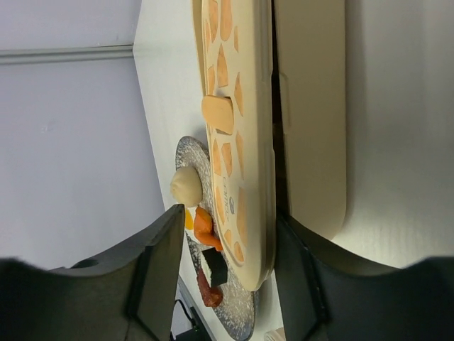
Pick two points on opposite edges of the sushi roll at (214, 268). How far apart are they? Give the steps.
Actual size: about 4.9 cm
Edge pixels: (206, 250), (221, 283)
Size in pixels = sqrt((221 - 206)^2 + (283 - 250)^2) = 36 px
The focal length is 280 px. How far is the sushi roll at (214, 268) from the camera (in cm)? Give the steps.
Distance = focal length * actual size / size in pixels = 280 * 4.9 / 36 = 38.1 cm
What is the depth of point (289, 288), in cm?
10.4
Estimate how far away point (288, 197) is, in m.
0.129
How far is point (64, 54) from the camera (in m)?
0.766
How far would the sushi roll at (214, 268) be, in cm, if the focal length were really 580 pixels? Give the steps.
Distance = focal length * actual size / size in pixels = 580 * 4.9 / 36 = 78.9 cm
